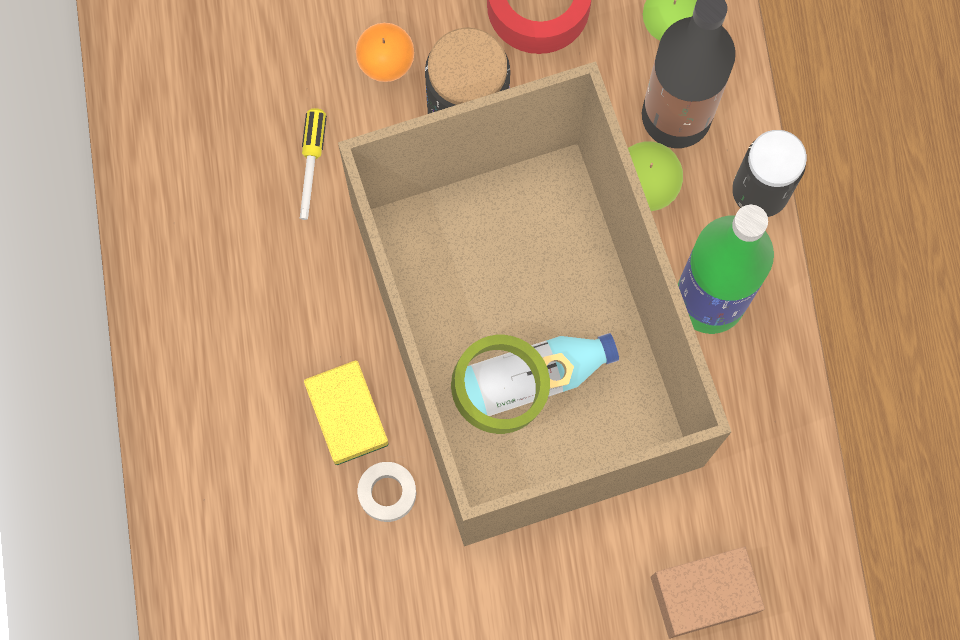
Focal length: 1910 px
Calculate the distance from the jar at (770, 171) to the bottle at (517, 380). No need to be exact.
About 0.3 m apart.
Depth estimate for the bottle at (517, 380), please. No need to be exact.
Approximately 1.9 m.
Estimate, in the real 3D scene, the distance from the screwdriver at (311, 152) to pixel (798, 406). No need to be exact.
That's roughly 0.6 m.
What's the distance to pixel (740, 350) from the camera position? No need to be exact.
The depth is 2.0 m.
